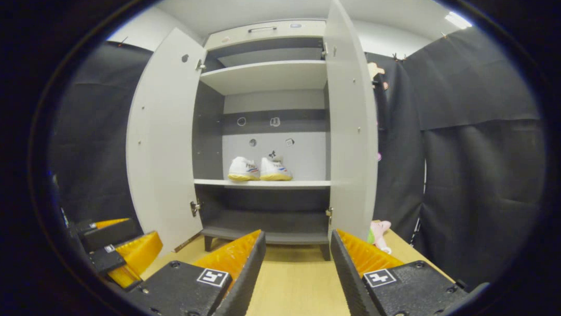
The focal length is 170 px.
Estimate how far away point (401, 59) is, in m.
0.878
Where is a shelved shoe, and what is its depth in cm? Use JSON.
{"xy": [243, 171], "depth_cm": 47.6}
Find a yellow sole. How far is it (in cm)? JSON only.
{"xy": [268, 178], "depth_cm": 48.8}
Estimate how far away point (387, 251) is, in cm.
51.6
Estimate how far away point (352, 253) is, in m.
0.102
